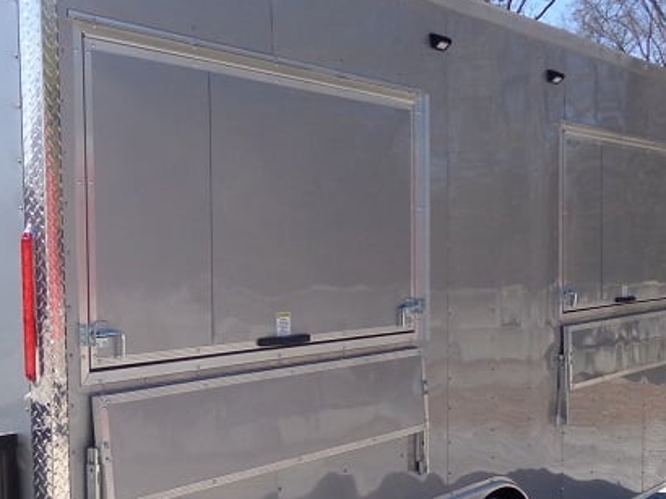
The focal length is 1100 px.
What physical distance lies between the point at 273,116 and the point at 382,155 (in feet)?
2.23

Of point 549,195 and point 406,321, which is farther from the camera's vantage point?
point 549,195

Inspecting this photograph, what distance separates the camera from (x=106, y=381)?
110 inches

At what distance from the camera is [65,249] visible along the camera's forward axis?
269 centimetres

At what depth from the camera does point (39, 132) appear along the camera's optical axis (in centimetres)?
267

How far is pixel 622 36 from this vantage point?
34.0m

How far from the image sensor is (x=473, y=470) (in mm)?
4649

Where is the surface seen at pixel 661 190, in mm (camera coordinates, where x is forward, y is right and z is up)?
(6772, 1851, 315)

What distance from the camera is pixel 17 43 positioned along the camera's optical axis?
2.72 metres

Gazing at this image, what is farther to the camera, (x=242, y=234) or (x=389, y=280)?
(x=389, y=280)

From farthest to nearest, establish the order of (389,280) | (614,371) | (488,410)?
(614,371)
(488,410)
(389,280)

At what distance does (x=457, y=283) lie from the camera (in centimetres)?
452

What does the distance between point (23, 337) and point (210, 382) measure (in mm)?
631

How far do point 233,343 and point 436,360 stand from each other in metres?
1.30

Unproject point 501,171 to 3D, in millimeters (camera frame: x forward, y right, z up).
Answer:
(4888, 692, 320)

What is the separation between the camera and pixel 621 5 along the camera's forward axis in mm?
34250

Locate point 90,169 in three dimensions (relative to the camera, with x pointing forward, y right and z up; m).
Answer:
(2.78, -0.62, 0.21)

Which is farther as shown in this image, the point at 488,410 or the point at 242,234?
the point at 488,410

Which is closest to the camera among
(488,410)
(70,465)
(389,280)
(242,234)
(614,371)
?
(70,465)

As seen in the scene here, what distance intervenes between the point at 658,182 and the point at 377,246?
126 inches

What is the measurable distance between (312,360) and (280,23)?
107 centimetres

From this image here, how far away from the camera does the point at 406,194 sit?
13.8 feet

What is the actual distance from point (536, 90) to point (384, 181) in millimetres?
1453
